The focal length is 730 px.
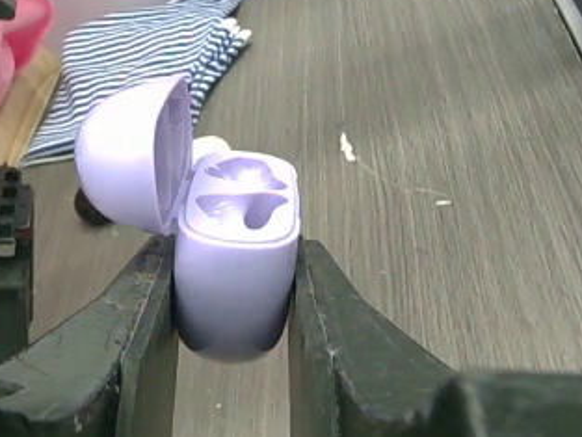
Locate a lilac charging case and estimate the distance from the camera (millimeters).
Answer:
(238, 237), 116 millimeters

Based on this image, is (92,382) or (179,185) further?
(179,185)

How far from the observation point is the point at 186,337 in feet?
0.419

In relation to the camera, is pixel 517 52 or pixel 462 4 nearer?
pixel 517 52

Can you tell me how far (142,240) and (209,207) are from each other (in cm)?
38.9

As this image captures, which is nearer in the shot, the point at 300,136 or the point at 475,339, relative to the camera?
the point at 475,339

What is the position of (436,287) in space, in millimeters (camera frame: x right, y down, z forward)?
(72, 34, 376)

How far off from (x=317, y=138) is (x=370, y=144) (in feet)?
0.143

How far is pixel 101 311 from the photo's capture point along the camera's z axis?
10.0cm

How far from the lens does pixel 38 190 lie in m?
0.616

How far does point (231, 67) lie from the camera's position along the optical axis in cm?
62.1

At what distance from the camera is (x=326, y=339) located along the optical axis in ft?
0.305

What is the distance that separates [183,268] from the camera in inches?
4.70

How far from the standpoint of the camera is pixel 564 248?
1.183 feet

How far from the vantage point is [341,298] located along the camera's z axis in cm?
10.9

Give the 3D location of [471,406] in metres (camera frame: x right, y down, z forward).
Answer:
(0.010, 0.010, 0.041)

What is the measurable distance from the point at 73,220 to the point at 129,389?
19.78 inches

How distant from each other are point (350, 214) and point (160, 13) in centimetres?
37.3
